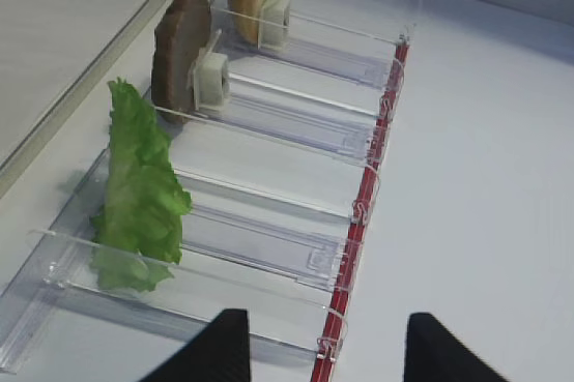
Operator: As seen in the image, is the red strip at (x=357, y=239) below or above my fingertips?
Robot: In the image, the red strip at (x=357, y=239) is above the fingertips.
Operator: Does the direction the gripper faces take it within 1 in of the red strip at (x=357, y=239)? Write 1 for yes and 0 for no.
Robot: 0
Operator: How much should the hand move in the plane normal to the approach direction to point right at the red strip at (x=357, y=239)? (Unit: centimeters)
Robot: You'd move 1.8 cm right and 6.5 cm down.
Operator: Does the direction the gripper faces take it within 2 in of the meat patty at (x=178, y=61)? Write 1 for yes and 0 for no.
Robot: 0
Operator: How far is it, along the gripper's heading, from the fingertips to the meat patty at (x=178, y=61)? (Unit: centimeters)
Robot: Roughly 24.5 cm ahead of the tips.
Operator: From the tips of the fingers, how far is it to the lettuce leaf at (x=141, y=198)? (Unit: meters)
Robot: Around 0.178 m to the lettuce leaf at (x=141, y=198).
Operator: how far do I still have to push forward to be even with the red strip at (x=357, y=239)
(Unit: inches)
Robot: Around 8.6 in forward.
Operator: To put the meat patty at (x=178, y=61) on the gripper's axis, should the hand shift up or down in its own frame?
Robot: Shift up.
